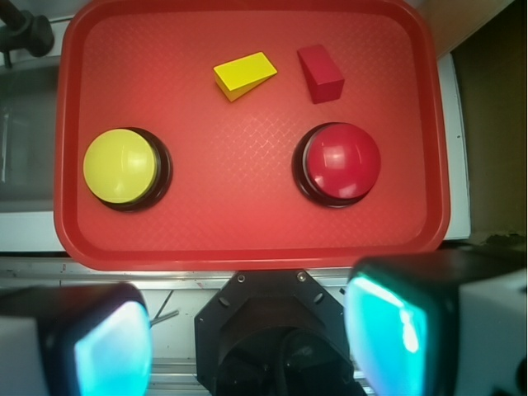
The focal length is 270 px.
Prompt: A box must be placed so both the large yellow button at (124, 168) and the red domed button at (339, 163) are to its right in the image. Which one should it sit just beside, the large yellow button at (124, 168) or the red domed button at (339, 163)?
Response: The large yellow button

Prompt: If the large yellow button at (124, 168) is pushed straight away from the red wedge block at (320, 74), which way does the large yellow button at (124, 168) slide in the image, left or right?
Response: Left

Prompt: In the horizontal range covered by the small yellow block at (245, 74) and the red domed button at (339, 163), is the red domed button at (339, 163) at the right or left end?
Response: Right

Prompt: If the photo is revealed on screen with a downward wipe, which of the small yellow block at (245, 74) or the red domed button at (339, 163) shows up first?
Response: The small yellow block

